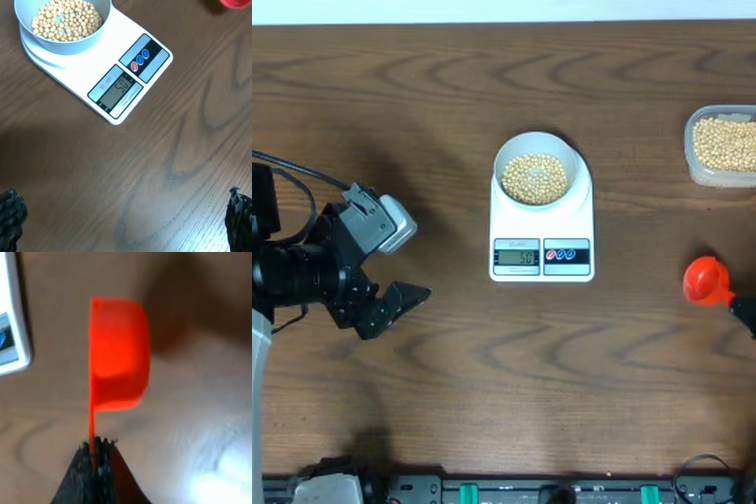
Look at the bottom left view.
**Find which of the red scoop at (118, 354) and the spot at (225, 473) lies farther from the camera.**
Comparing the red scoop at (118, 354) with the spot at (225, 473), the object at greater depth is the spot at (225, 473).

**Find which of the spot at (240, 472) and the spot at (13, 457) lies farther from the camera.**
Comparing the spot at (240, 472) with the spot at (13, 457), the object at greater depth is the spot at (13, 457).

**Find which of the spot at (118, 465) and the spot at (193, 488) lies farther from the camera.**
Comparing the spot at (118, 465) with the spot at (193, 488), the object at greater depth is the spot at (193, 488).

